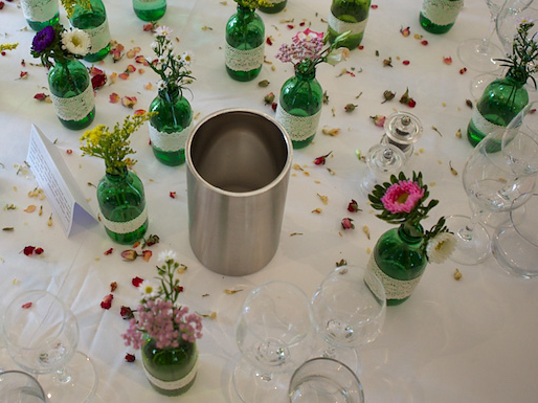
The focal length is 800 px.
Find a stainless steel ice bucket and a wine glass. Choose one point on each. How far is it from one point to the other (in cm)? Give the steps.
Stainless steel ice bucket: at (236, 188), depth ≈ 98.2 cm
Wine glass: at (493, 189), depth ≈ 95.2 cm
Gap in the image plane ≈ 30.3 cm
Depth gap = 98.2 - 95.2 = 3.0 cm
Straight-line distance = √(gap in the image plane² + depth gap²) = √(30.3² + 3.0²) = 30.4 cm
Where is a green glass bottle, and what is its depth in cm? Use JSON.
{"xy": [300, 105], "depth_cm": 104.6}
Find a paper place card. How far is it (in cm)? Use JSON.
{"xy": [57, 181], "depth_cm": 99.0}
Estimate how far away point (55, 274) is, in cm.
98.1
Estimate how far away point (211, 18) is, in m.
1.30
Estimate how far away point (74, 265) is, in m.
0.99
